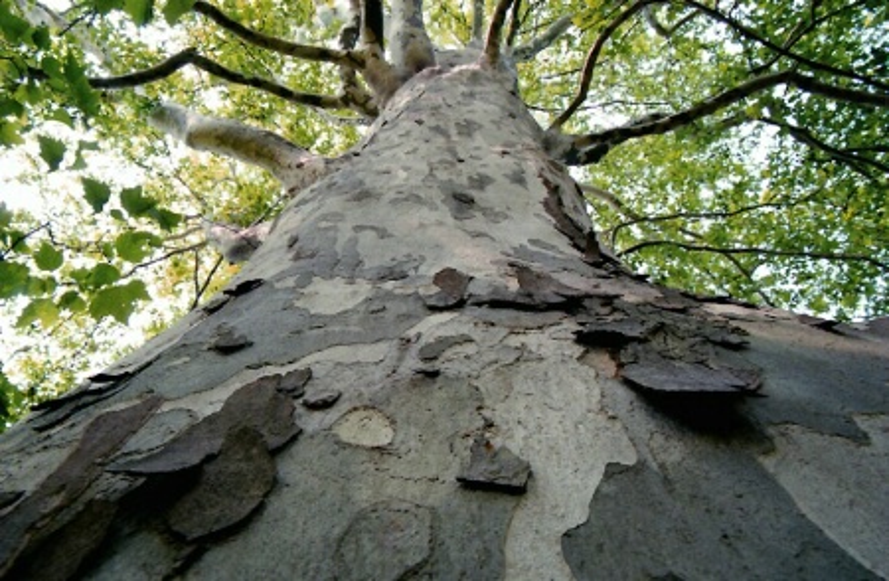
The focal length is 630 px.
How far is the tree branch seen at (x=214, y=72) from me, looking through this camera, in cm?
Roughly 356.8 cm.
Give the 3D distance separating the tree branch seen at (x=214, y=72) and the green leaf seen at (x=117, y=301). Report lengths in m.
Roughly 2.447 m.
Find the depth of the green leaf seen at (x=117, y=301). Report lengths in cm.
Roughly 153.9 cm.
